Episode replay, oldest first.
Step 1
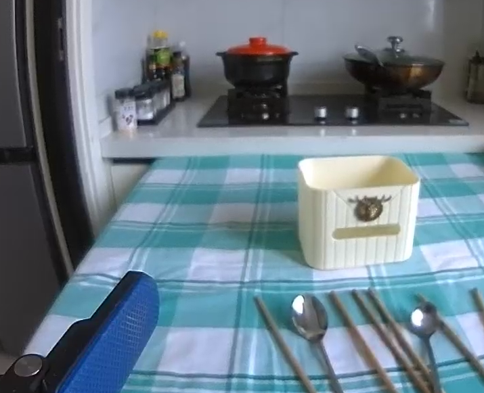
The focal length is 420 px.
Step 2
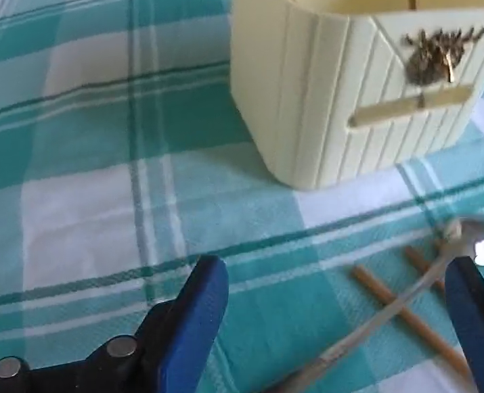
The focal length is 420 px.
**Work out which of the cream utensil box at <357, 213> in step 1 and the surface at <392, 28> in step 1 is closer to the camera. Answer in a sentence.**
I'd say the cream utensil box at <357, 213> in step 1.

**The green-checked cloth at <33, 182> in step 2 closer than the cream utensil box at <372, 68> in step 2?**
No

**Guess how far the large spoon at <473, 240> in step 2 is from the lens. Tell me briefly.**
Approximately 23.1 cm.

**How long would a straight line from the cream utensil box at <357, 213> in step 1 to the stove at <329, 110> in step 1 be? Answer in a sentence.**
It comes to 73.1 cm.

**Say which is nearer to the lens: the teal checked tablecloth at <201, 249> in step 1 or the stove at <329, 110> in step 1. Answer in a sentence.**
That would be the teal checked tablecloth.

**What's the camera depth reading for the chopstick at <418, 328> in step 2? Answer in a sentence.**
I'd estimate 20.5 cm.

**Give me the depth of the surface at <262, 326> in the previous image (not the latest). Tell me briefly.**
Roughly 48.5 cm.

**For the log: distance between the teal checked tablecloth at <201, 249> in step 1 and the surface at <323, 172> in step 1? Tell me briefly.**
Roughly 22.9 cm in a straight line.

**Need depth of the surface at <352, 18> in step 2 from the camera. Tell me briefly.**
Depth: 16.3 cm.

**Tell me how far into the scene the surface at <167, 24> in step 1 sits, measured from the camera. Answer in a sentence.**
I'd say 146.0 cm.

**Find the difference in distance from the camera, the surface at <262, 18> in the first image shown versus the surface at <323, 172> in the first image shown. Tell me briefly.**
78.0 cm more distance.

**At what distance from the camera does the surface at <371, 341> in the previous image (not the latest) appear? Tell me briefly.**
44.1 cm, roughly.

